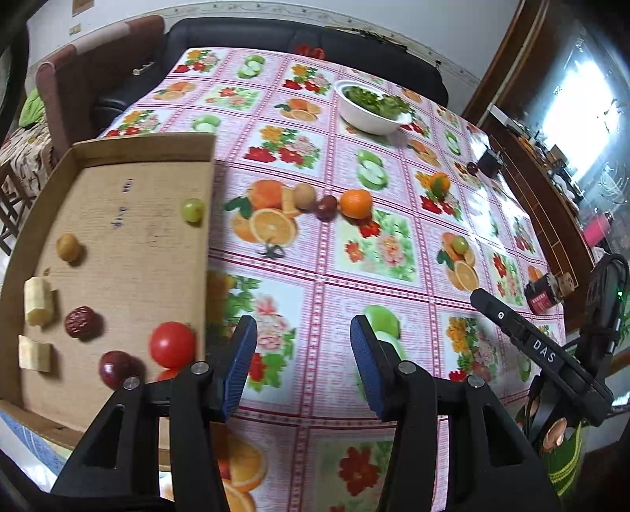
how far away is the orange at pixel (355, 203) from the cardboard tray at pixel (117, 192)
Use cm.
25.6 centimetres.
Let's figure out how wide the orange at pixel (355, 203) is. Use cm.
3.4 centimetres.
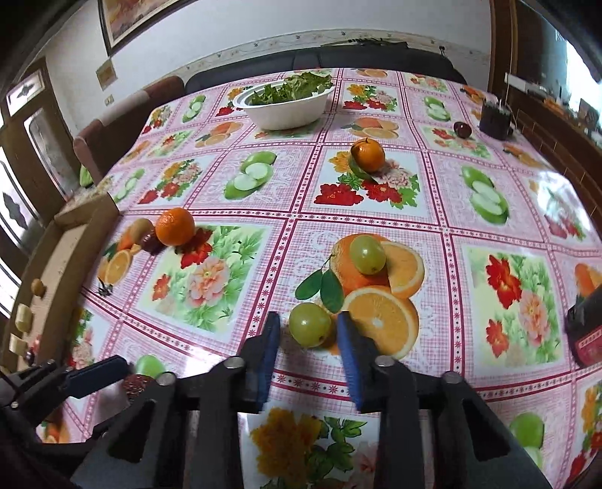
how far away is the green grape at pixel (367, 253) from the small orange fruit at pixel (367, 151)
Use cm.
10.9 centimetres.
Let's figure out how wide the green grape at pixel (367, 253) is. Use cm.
2.0 centimetres.
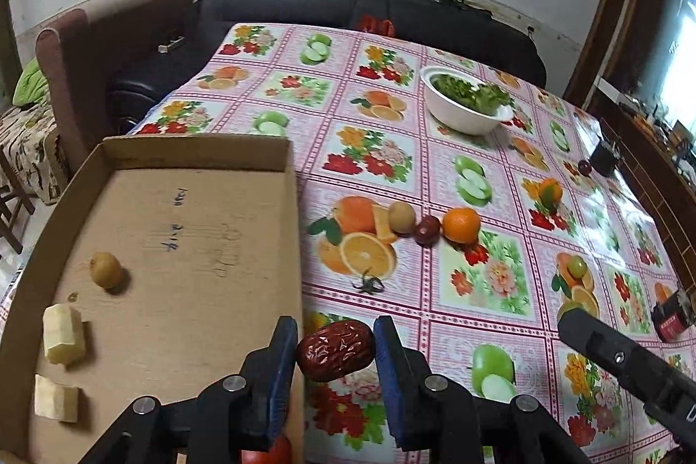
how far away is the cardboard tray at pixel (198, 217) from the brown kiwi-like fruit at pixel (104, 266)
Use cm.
9.1 centimetres.
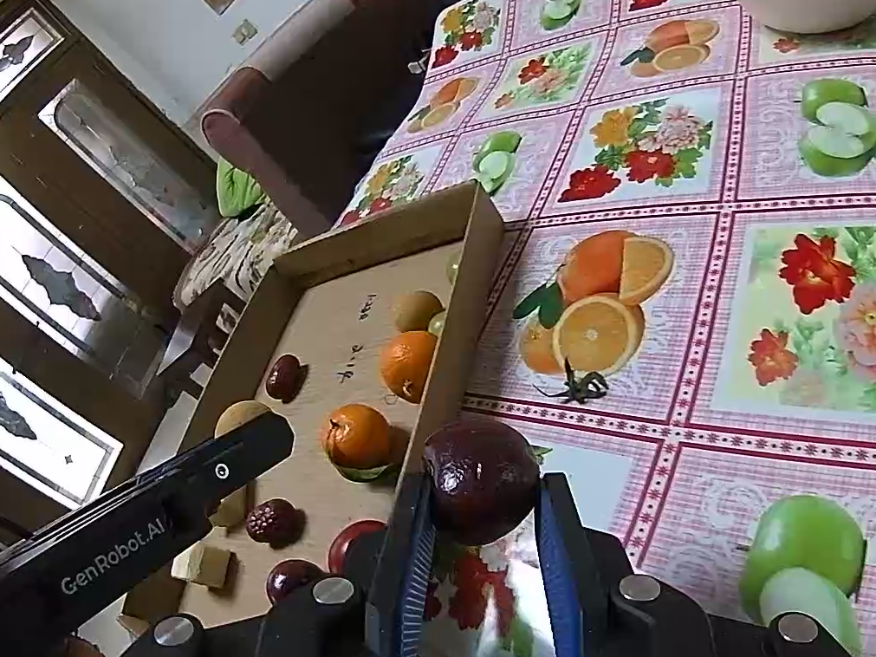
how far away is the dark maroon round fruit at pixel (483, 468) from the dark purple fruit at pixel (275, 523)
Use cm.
18.7 centimetres.
